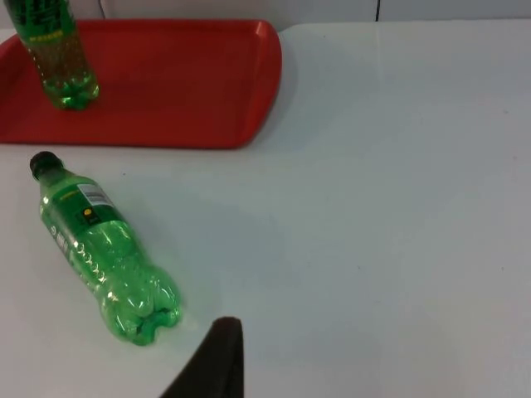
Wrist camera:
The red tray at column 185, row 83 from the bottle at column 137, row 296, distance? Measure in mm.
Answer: 344 mm
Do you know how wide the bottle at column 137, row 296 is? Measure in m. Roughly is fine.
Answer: 0.06 m
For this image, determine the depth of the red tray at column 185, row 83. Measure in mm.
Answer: 655 mm
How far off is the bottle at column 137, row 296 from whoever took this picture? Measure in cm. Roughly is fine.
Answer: 40 cm
